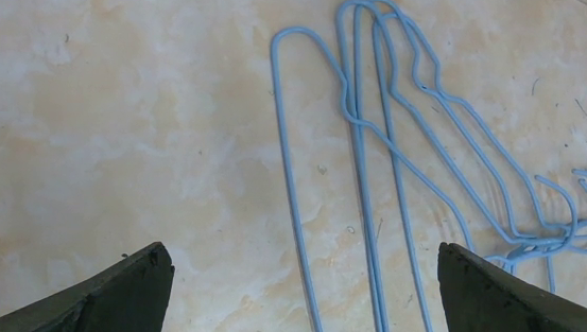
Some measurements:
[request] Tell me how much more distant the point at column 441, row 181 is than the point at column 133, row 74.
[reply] 0.06 m.
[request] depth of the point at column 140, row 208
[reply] 0.28 m.
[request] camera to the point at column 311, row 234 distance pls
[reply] 0.31 m.
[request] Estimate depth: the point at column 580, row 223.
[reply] 0.38 m.
